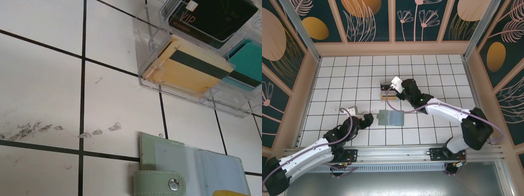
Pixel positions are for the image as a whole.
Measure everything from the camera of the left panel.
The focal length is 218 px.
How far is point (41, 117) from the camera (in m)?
0.176
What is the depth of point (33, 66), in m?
0.191
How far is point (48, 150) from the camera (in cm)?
16.9
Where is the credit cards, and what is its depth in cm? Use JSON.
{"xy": [195, 65], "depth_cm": 23.7}
